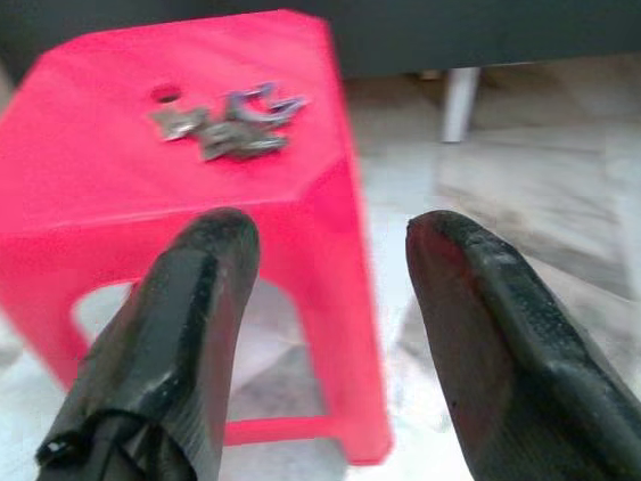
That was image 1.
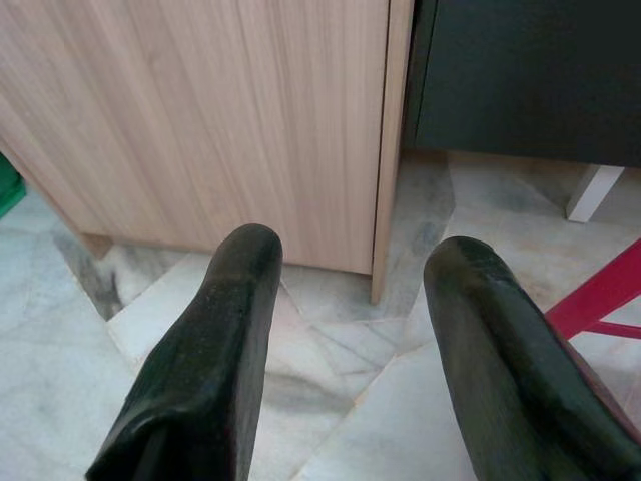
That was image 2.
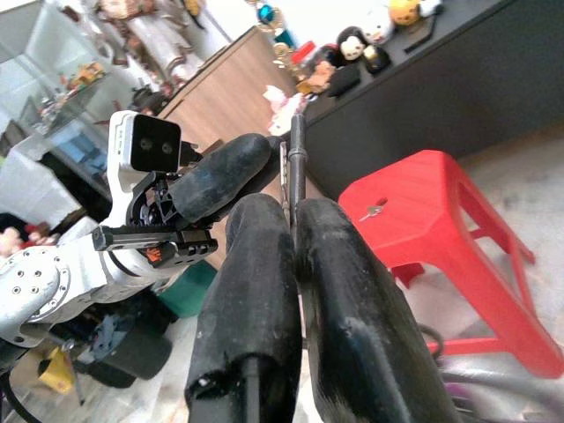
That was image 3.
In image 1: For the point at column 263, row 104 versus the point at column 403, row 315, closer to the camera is the point at column 263, row 104.
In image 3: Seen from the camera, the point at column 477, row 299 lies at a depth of 622 mm.
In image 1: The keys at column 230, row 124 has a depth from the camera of 302 mm.
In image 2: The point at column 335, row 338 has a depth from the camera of 678 mm.
